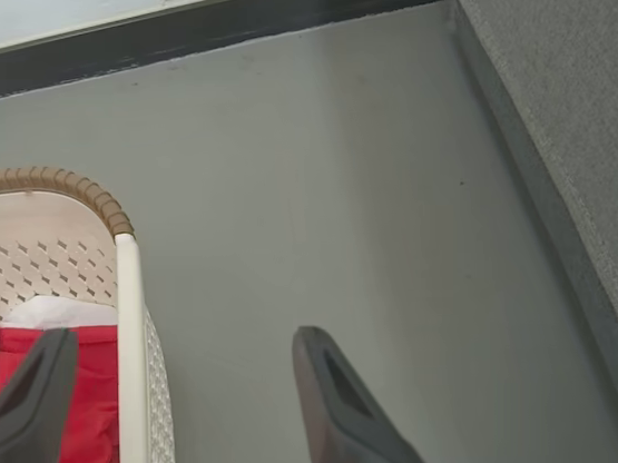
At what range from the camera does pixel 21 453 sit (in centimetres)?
7.0

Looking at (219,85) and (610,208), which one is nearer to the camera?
(610,208)

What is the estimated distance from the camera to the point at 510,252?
15.04 inches

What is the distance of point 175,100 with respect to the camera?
49.2 cm

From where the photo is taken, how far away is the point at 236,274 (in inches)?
15.16

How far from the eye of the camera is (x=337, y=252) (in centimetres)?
39.0

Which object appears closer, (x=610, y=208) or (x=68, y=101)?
(x=610, y=208)

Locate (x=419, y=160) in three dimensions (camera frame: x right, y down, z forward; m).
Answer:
(0.078, -0.049, 0.432)

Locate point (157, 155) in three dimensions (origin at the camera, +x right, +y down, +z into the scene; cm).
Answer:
(-12.6, -6.4, 45.7)

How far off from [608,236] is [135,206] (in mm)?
316

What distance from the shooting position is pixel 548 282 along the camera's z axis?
36.8 centimetres

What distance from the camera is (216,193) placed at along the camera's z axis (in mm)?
428

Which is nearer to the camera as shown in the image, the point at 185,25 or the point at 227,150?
the point at 227,150

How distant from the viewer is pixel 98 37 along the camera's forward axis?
497mm

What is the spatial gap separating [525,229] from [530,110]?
0.117 m

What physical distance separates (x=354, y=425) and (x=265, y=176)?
0.361 meters

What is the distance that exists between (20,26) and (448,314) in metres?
0.435

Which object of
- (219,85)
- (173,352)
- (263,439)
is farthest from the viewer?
(219,85)

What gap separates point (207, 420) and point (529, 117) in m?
0.241

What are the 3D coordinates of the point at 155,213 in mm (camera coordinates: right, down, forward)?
(-120, -16, 421)

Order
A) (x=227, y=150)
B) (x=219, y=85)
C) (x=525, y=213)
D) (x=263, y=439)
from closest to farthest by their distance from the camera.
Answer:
1. (x=263, y=439)
2. (x=525, y=213)
3. (x=227, y=150)
4. (x=219, y=85)

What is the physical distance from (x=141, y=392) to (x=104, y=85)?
0.410 meters

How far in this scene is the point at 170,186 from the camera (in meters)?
0.436
